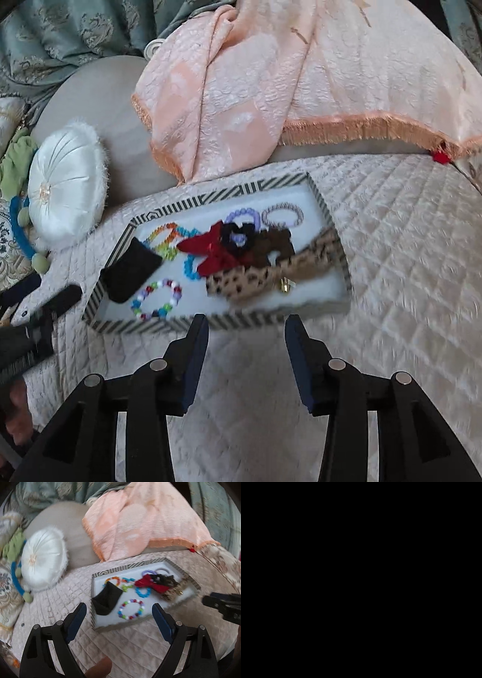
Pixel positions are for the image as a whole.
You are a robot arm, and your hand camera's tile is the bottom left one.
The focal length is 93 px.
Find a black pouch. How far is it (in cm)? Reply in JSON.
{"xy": [107, 598], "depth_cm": 23.2}
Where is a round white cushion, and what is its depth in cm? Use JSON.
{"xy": [43, 562], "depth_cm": 34.9}
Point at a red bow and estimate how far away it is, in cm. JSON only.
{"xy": [150, 582], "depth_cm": 27.2}
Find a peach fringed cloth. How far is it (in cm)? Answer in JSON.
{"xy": [135, 527], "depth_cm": 42.3}
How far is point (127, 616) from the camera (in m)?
0.225
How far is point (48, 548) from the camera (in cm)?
35.1
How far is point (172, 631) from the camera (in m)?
0.062
